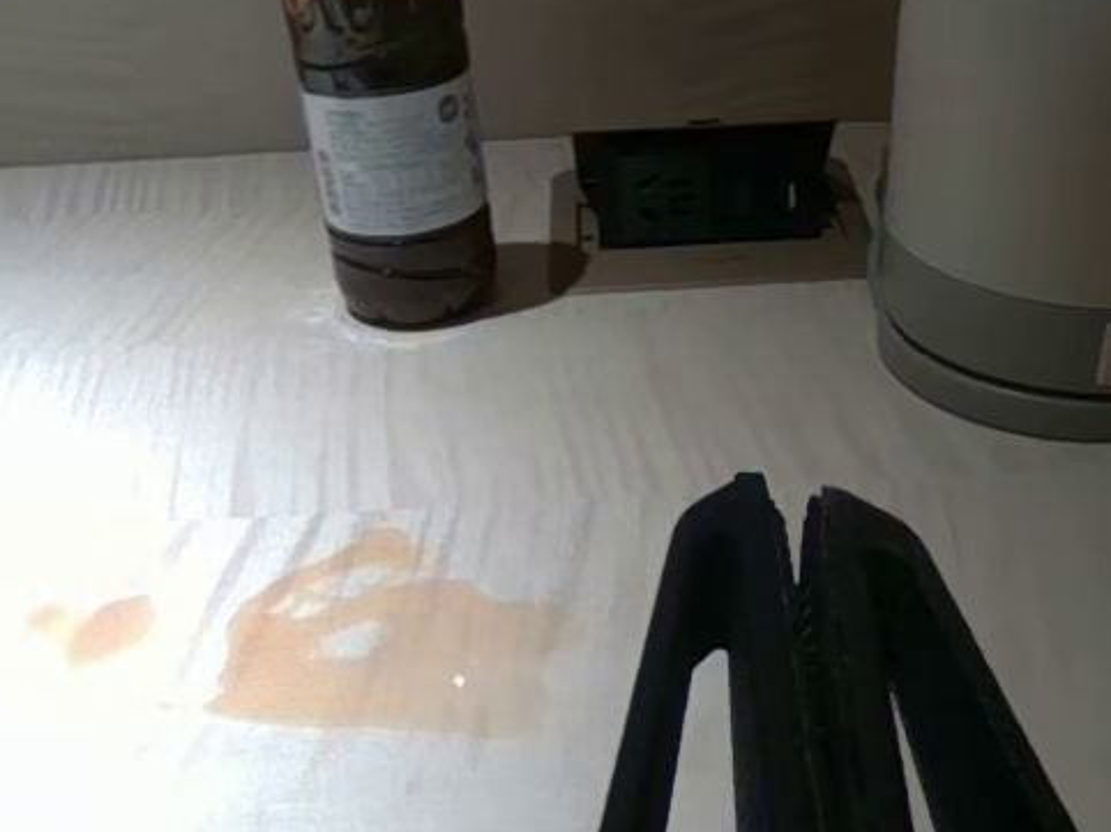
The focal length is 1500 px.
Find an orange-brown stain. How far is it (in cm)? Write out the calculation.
Position in the image: (379, 644)
Opposite edges: (232, 620), (563, 640)
Span in the image = √((563 - 232)² + (640 - 620)²) = 332 px
Real span ≈ 10.1 cm
Distance = focal length · real span / span in the image = 1500 · 10.1 / 332 = 45.6 cm
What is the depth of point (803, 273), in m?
0.618
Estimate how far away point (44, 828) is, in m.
0.380
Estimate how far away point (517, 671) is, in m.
0.424
